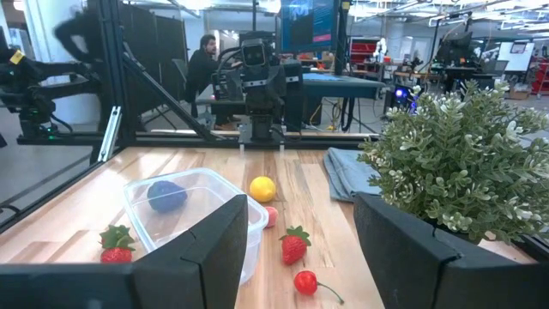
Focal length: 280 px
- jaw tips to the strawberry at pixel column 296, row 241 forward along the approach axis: 18.9 centimeters
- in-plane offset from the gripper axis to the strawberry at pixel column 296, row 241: right 1.4 centimeters / down 16.2 centimeters
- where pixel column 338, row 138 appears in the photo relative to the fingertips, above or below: above
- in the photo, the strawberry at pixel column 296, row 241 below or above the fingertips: below
